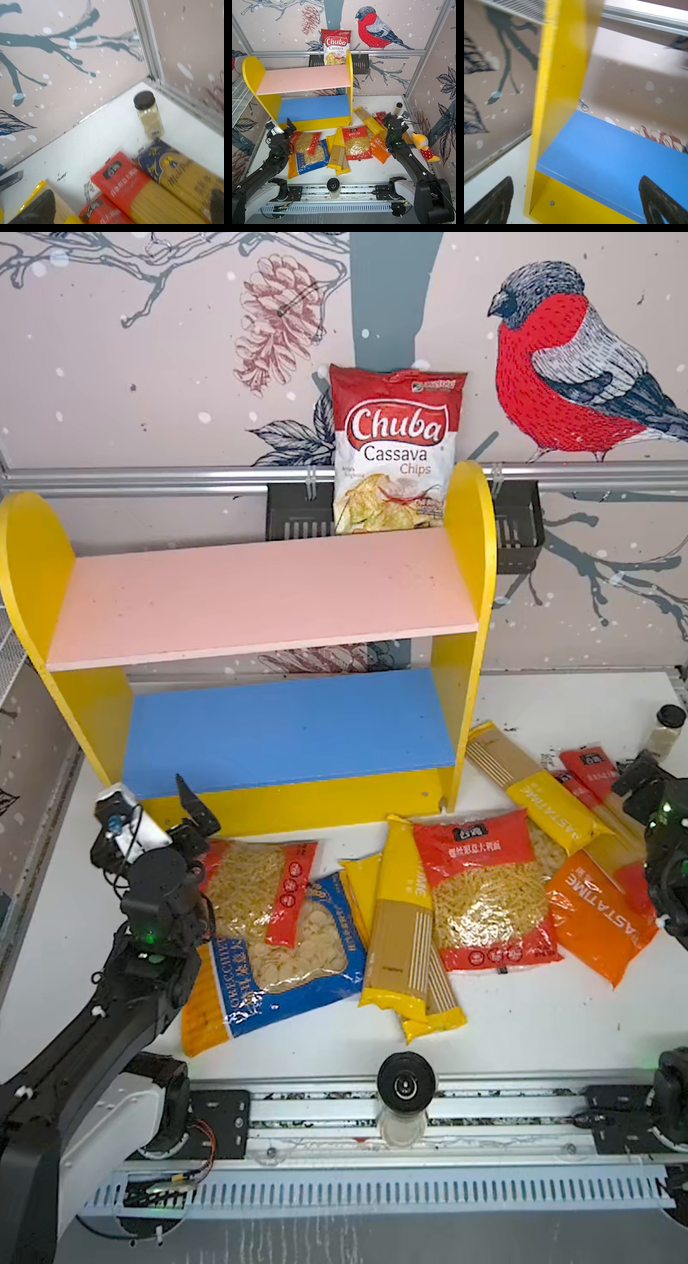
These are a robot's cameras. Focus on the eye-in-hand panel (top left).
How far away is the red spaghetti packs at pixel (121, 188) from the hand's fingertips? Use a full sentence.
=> The red spaghetti packs at pixel (121, 188) is located 200mm from the end effector's fingertips.
